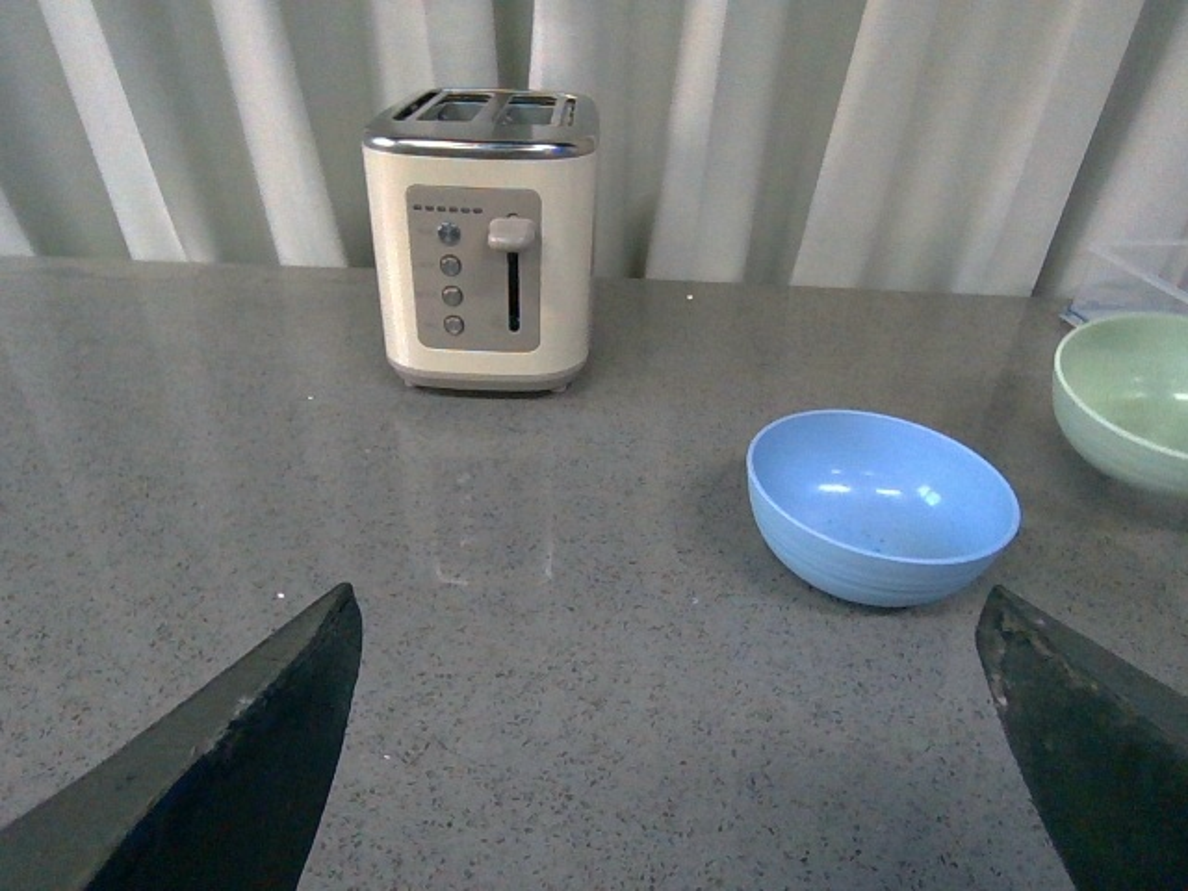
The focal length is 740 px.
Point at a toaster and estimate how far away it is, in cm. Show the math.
Location: (479, 175)
Opposite edges: (374, 239), (593, 239)
Apparent size = 593 - 374 = 219 px
Physical size ≈ 14.2 cm
Distance = focal length · physical size / apparent size = 740 · 14.2 / 219 = 48.0 cm
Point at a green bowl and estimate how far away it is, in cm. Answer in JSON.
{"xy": [1120, 375], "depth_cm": 47.1}
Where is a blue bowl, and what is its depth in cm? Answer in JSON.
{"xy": [888, 515], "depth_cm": 42.1}
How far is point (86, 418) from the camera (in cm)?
50.4
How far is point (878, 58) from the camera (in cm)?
65.5
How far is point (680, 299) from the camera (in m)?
0.75
